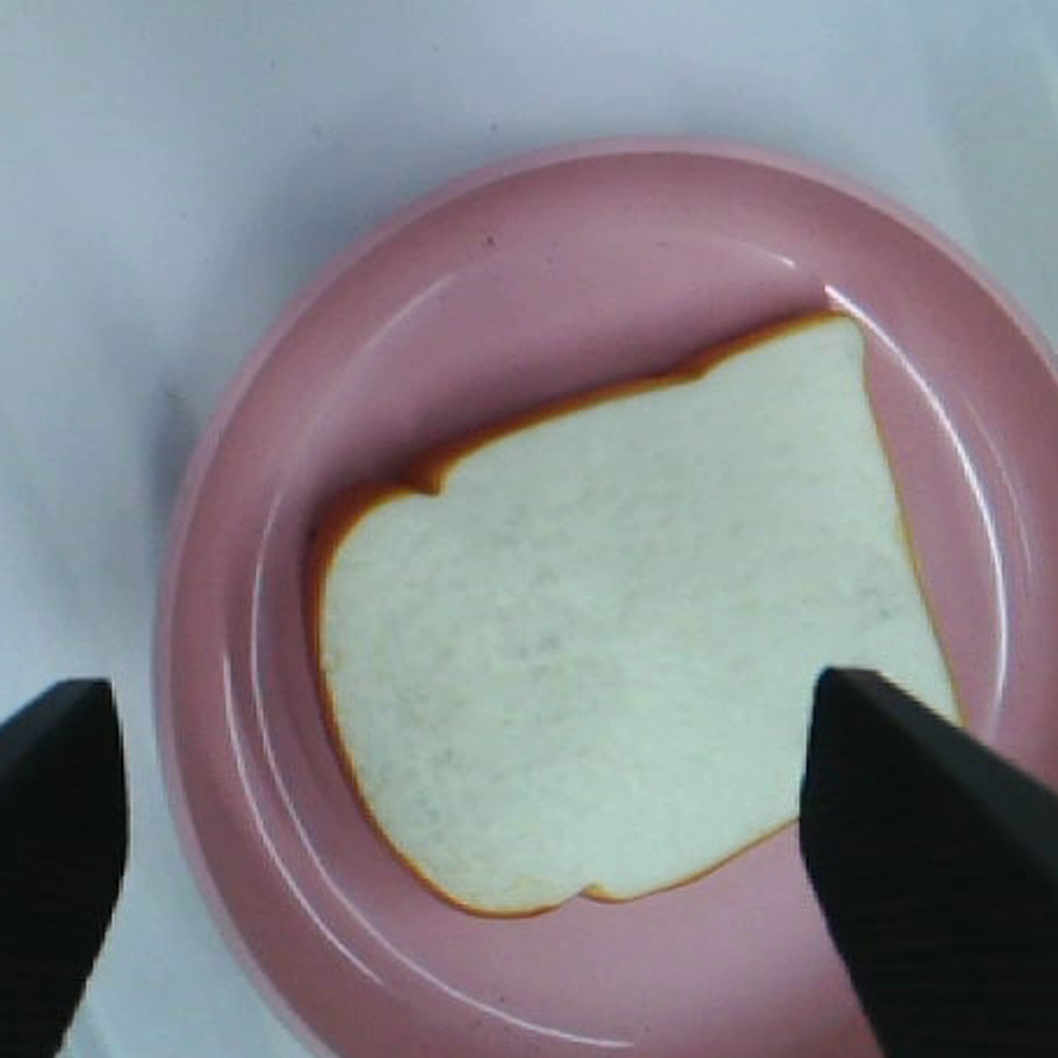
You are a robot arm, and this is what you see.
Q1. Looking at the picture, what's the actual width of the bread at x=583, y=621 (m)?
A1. approx. 0.127 m

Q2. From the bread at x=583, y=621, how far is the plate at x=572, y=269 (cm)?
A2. approx. 7.8 cm

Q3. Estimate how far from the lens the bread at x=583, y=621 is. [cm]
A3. approx. 23.4 cm

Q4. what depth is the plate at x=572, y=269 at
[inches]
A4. approx. 10.0 in

